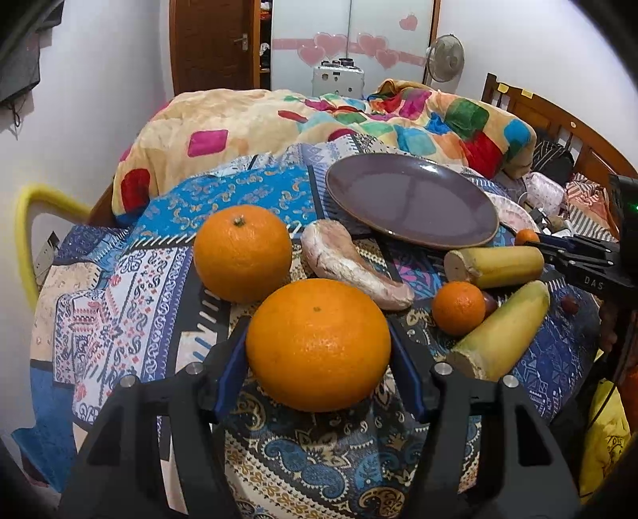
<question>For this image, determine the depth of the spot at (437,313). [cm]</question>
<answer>About 13.9 cm.</answer>
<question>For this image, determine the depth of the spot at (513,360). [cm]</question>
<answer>About 10.0 cm.</answer>
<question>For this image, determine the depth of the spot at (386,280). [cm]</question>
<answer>About 15.9 cm.</answer>
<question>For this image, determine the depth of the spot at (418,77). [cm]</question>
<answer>About 166.0 cm.</answer>
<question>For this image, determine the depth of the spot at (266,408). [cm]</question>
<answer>About 11.0 cm.</answer>
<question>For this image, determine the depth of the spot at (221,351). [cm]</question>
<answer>About 8.4 cm.</answer>
